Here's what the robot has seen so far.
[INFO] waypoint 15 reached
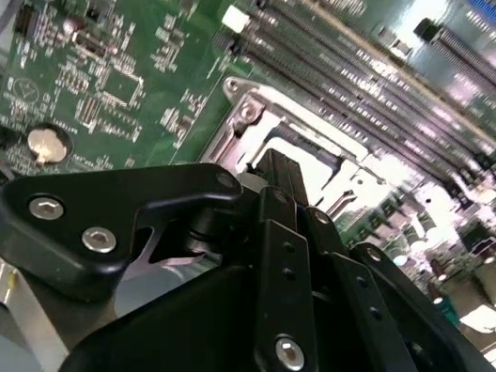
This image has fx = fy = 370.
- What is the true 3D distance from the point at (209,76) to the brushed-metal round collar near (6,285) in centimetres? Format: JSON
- {"estimate_cm": 12.9}
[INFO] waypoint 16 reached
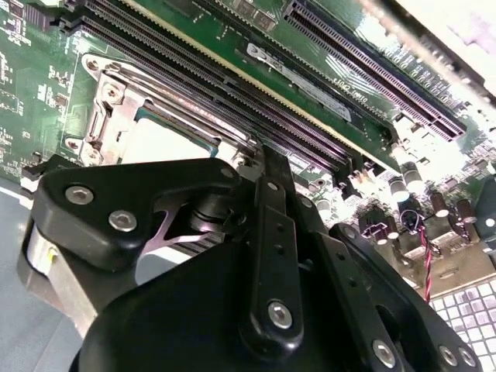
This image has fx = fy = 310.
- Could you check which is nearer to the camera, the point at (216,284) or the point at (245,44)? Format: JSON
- {"estimate": "point at (216,284)"}
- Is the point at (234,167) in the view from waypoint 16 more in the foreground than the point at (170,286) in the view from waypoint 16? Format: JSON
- {"estimate": false}
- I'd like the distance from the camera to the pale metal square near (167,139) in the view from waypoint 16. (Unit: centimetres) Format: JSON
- {"estimate_cm": 15.1}
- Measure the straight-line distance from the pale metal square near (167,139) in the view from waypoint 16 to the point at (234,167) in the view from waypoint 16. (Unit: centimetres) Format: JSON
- {"estimate_cm": 3.6}
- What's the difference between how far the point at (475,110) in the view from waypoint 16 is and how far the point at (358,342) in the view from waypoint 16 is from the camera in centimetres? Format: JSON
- {"estimate_cm": 6.7}
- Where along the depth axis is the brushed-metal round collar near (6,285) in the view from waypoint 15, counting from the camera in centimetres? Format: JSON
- {"estimate_cm": 7.3}
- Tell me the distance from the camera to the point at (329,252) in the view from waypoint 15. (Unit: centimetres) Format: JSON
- {"estimate_cm": 10.5}
